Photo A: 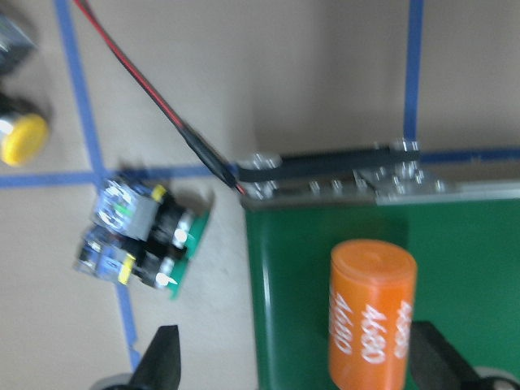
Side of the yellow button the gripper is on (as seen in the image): right
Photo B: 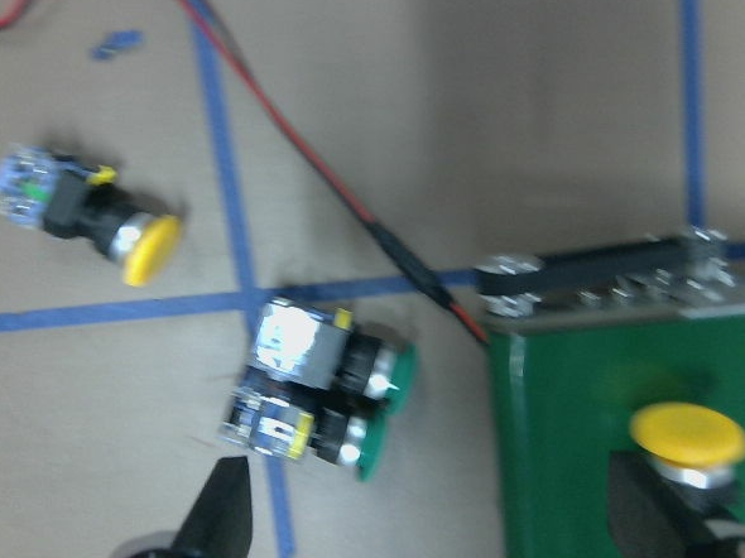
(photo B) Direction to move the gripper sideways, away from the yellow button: left.
